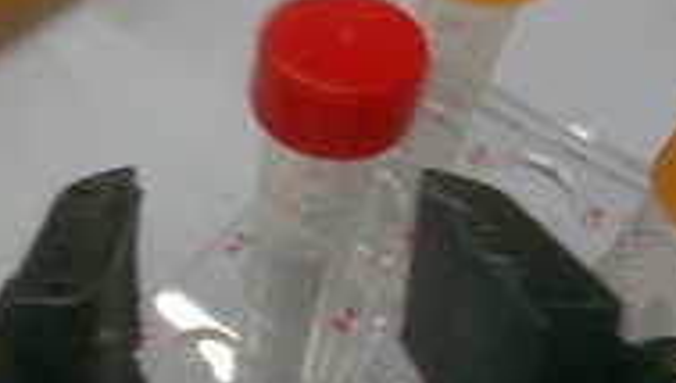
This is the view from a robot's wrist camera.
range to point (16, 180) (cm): 22.7
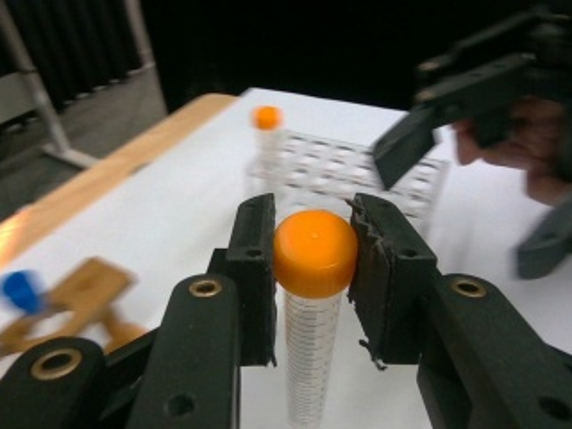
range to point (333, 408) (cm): 24.5
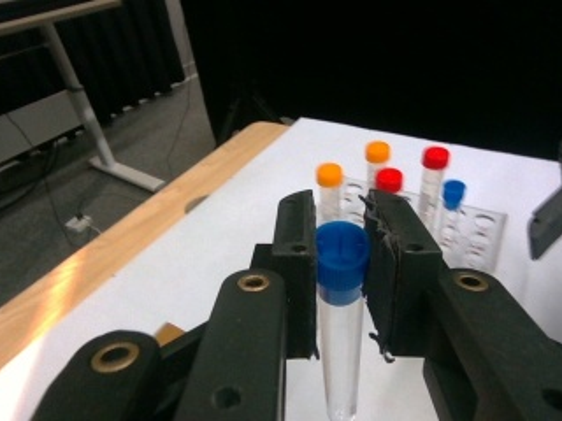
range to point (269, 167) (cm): 54.3
